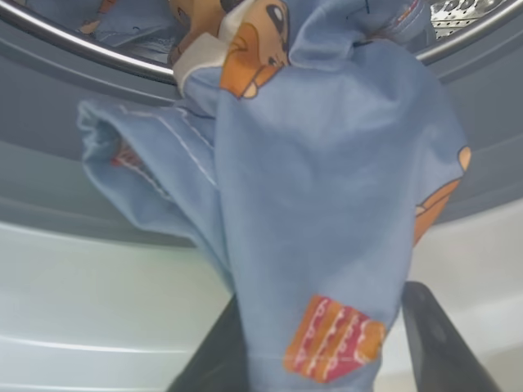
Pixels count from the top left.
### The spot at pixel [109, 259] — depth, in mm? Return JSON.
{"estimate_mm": 165}

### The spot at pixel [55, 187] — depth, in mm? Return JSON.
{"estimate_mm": 148}

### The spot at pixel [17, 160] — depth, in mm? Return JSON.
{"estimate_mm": 141}

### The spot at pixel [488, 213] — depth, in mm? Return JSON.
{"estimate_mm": 140}

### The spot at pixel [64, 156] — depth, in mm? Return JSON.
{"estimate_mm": 145}

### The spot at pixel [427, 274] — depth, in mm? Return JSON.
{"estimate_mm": 164}

